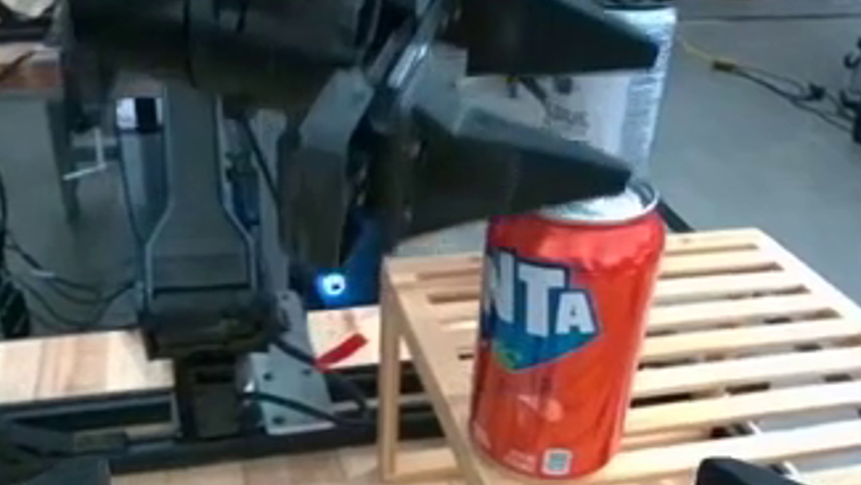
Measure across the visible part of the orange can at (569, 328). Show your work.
True size ≈ 6.4 cm
Edges: (477, 320), (643, 336)
Size in pixels = √((643 - 477)² + (336 - 320)²) = 167 px
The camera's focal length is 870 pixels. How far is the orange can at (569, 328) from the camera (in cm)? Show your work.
Distance = focal length · true size / size in pixels = 870 · 6.4 / 167 = 33.3 cm
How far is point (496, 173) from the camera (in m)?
0.270
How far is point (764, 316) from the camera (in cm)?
47.7
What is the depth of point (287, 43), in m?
0.288
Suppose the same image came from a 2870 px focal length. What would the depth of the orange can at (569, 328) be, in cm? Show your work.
Distance = focal length · true size / size in pixels = 2870 · 6.4 / 167 = 110.0 cm
